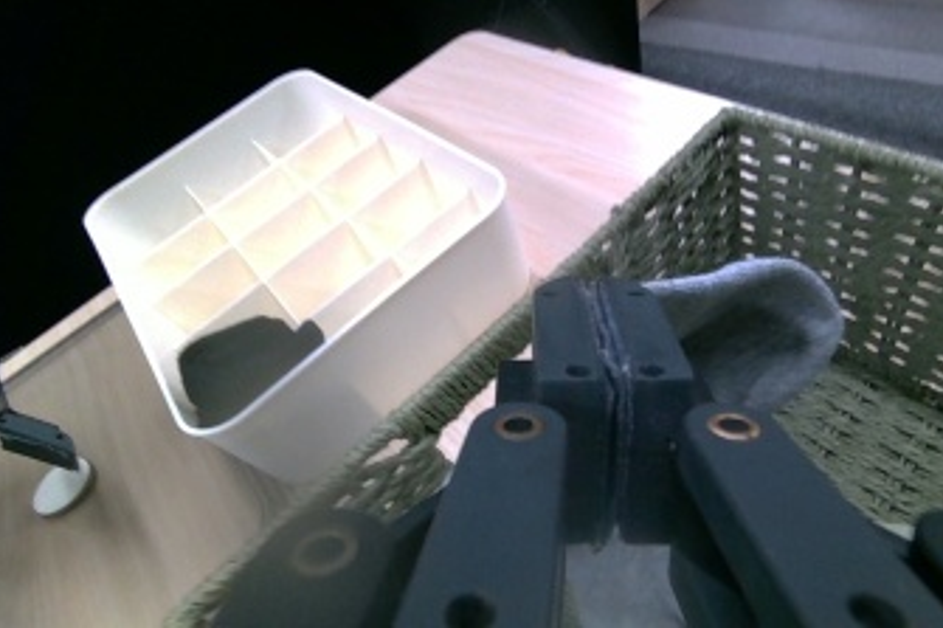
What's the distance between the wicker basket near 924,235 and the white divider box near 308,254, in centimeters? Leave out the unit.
32.8
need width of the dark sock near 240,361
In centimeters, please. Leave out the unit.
3.5
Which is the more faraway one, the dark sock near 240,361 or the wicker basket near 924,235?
dark sock
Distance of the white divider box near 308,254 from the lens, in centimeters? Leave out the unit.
38.5
